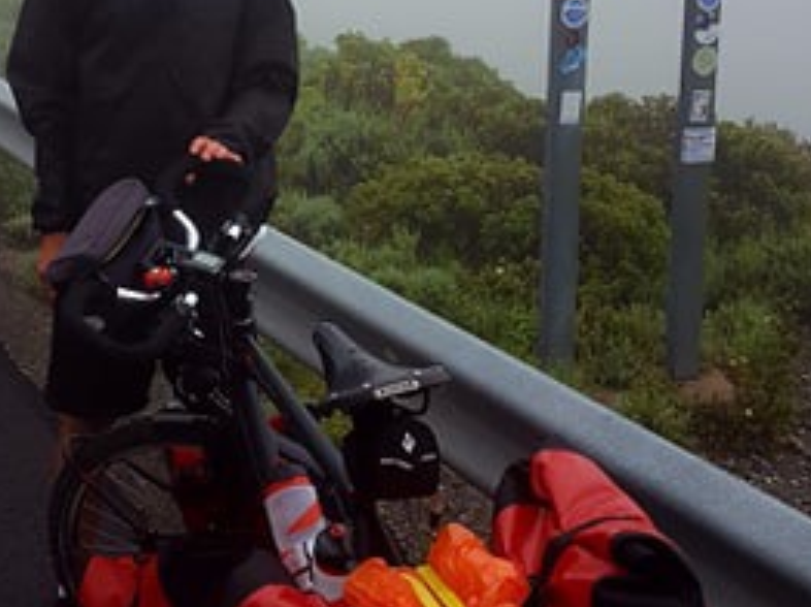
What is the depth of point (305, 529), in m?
2.805
